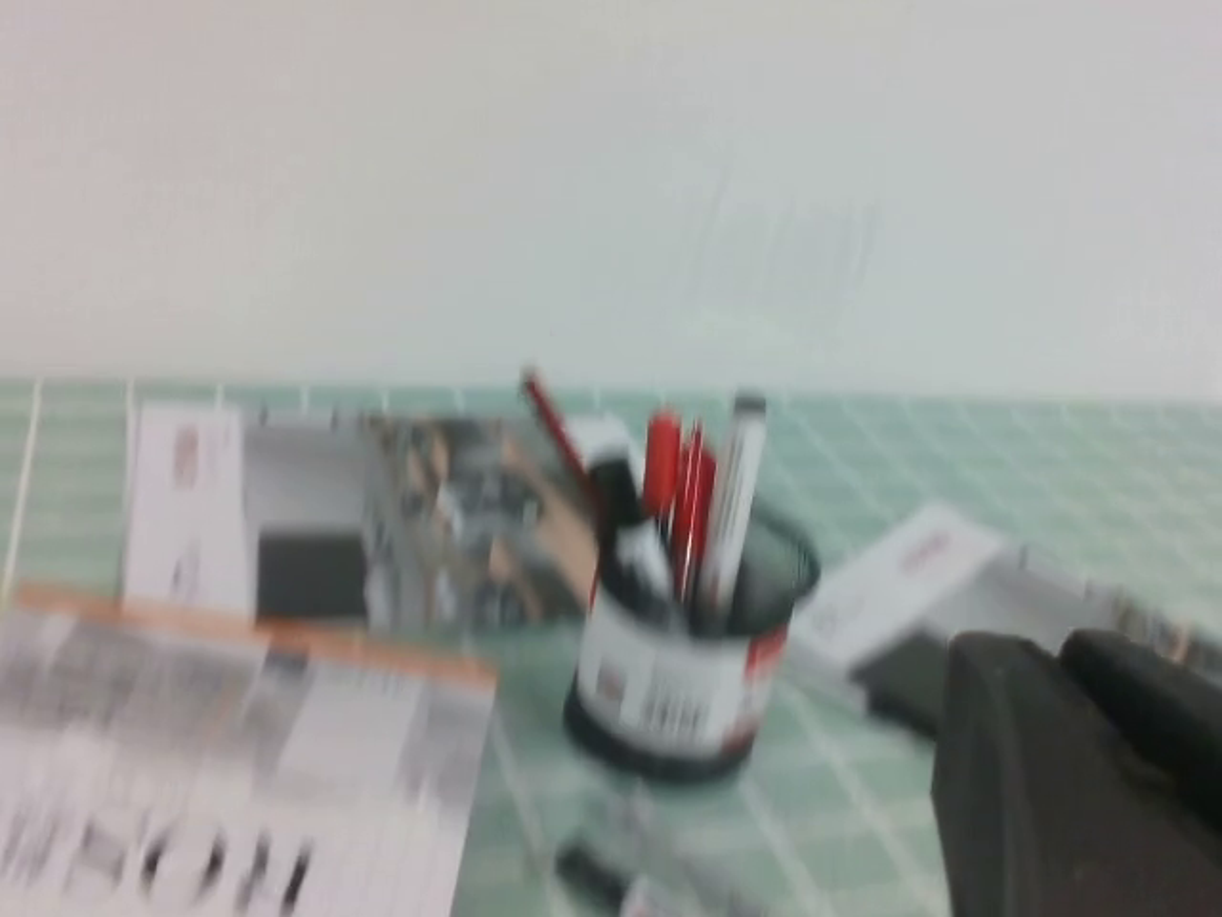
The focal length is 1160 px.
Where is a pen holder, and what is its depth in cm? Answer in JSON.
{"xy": [669, 702], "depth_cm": 45.1}
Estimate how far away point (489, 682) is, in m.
0.459
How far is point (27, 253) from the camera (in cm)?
65.1
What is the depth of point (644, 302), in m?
0.787
